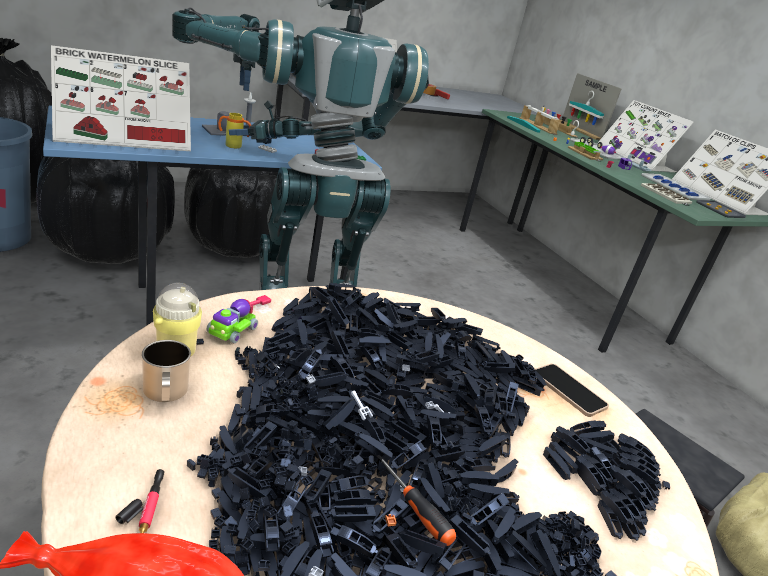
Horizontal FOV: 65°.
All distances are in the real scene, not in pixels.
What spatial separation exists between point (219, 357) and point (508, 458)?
1.906 ft

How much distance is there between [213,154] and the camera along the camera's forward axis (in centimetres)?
209.5

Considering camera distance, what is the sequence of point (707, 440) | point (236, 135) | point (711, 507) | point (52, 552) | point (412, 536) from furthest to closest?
point (707, 440) → point (236, 135) → point (711, 507) → point (412, 536) → point (52, 552)

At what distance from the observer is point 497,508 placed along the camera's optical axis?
91.6 centimetres

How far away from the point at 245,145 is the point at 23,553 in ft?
5.780

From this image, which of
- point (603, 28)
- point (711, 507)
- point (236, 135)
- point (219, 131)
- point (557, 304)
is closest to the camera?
point (711, 507)

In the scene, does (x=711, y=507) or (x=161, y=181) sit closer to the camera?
(x=711, y=507)

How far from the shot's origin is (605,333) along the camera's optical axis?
291.9 centimetres

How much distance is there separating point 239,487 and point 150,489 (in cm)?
12.7

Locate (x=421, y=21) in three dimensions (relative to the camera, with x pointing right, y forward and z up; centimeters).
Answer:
(24.7, 393.3, 175.2)

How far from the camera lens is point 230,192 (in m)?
2.796

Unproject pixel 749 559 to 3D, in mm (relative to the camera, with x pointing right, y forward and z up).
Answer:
(1111, 1819, -826)

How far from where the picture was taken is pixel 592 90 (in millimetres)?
3566

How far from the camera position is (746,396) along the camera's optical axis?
285.0 cm

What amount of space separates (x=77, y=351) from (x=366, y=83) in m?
1.434

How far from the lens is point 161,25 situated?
3.347 m

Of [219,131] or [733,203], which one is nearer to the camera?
[219,131]

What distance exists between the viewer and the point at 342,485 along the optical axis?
2.953 feet

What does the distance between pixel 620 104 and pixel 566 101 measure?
456mm

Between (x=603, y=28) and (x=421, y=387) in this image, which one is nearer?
(x=421, y=387)

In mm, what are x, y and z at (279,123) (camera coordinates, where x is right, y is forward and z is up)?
(-376, 2149, 591)

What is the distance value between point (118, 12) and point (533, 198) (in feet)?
9.174

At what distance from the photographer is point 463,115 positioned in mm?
3715
